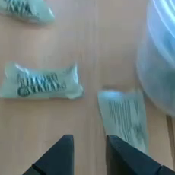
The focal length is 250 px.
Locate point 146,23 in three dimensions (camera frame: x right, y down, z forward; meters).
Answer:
(0.048, -0.052, 0.210)

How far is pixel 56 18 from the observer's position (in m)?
0.205

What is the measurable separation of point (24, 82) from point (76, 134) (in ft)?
0.165

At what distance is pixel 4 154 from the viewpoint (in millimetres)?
152

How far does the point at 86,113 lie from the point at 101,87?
0.023 meters

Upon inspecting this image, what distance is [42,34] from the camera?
197 mm

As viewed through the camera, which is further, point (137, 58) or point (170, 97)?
point (137, 58)

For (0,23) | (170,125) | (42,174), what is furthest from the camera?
(0,23)

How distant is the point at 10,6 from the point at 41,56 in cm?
5.0

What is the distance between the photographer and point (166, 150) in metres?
0.163

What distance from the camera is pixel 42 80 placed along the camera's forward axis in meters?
0.172

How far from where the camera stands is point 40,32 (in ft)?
0.648

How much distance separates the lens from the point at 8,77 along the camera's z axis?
0.172m

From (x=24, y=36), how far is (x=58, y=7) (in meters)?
0.040

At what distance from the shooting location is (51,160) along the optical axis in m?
0.078

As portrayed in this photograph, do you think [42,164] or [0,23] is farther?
[0,23]

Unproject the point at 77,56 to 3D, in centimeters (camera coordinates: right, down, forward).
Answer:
(-0.8, -2.3, 19.0)

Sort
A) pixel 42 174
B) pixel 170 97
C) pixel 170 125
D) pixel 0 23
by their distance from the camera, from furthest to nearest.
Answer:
pixel 0 23 > pixel 170 125 > pixel 170 97 > pixel 42 174

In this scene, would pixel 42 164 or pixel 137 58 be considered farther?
pixel 137 58

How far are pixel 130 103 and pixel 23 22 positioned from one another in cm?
10.6

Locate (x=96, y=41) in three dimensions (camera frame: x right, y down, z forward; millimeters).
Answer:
(6, -36, 198)

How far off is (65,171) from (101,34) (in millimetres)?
146

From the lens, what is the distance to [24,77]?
6.68 inches
